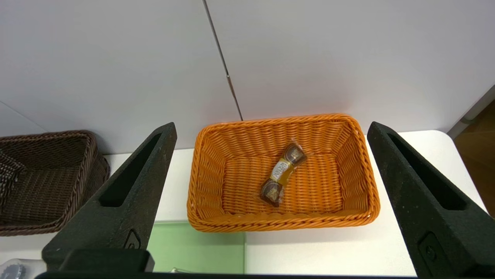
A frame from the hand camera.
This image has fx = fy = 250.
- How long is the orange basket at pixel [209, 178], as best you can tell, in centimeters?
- 29.5 cm
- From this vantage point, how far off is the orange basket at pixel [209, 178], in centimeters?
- 46.4 cm
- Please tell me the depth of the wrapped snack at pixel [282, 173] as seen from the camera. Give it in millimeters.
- 446 mm
